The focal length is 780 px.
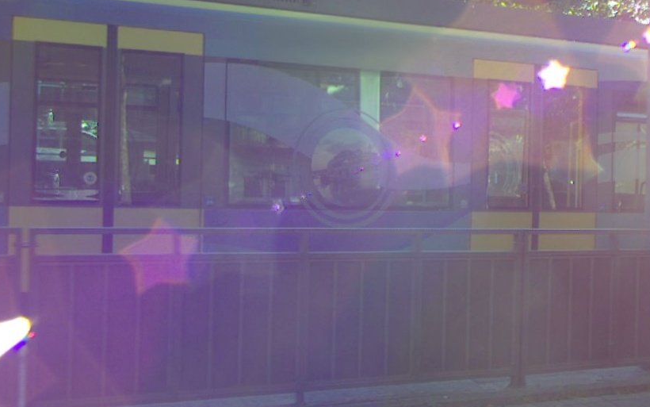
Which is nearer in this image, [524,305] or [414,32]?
[524,305]

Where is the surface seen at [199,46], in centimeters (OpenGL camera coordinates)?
(-108, 130, -668)

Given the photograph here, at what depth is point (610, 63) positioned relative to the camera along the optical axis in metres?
8.29

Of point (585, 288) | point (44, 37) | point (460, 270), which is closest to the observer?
point (460, 270)

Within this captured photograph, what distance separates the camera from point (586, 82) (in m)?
8.18

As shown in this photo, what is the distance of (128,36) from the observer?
6454 millimetres

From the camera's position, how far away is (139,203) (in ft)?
21.5

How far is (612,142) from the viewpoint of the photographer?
831cm

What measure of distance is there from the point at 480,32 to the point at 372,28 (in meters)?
1.17

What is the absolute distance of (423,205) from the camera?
7532 millimetres

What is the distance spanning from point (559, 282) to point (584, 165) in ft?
12.0

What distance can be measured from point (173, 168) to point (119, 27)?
1214 millimetres

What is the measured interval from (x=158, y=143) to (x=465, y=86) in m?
4.92

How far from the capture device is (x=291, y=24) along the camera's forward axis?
22.8ft

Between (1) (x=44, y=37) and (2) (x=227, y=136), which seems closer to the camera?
(1) (x=44, y=37)

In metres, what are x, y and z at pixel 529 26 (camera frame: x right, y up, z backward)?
(2.15, 1.79, -8.13)

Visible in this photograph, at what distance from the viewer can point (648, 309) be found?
5241 mm

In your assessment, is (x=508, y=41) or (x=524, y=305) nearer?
(x=524, y=305)

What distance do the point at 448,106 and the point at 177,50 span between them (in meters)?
2.70

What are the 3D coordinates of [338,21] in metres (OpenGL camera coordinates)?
(0.13, 1.61, -7.14)

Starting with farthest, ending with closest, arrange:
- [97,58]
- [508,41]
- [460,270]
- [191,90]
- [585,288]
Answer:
[97,58], [508,41], [191,90], [585,288], [460,270]

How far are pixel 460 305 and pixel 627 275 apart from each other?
1243 mm

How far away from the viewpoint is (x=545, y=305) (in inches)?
192
